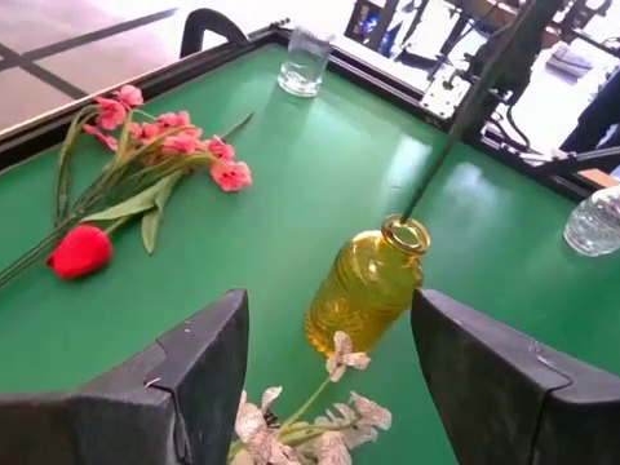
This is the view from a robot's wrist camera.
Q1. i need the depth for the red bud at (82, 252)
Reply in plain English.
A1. Measured from the camera, the red bud at (82, 252) is 316 millimetres away.

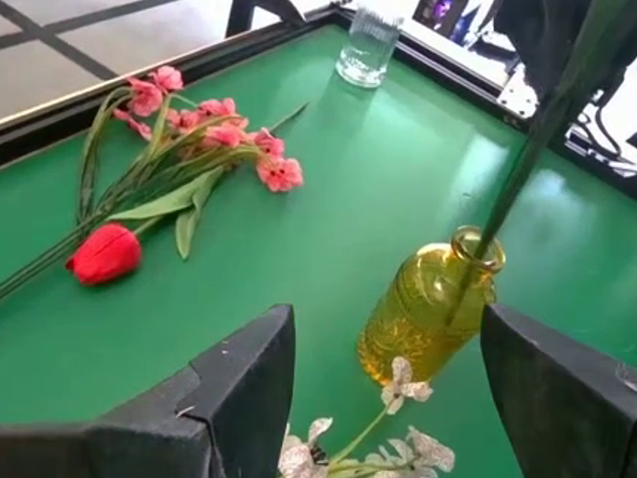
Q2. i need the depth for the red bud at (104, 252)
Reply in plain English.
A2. Measured from the camera, the red bud at (104, 252) is 316 millimetres away.

